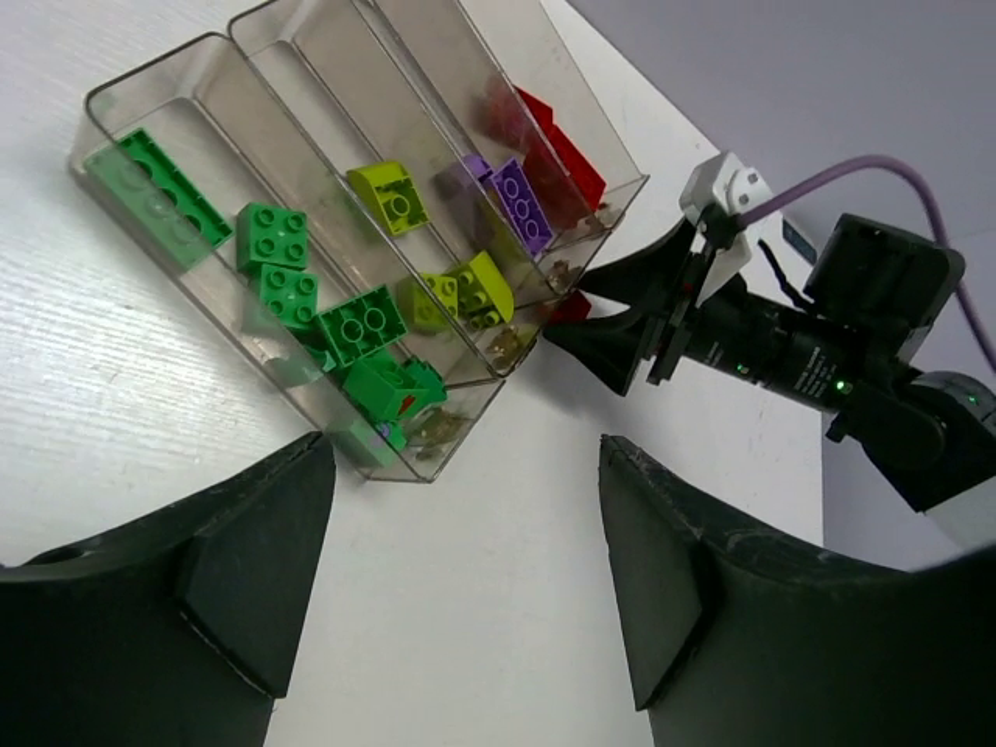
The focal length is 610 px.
Input: how far left-right is the purple lego @ (509,182) relative to the hand
Output: Right by 0.7in.
Input: In the direction the gripper is pointing, how far off is the purple lego @ (509,182)?
Output: 11.2in.
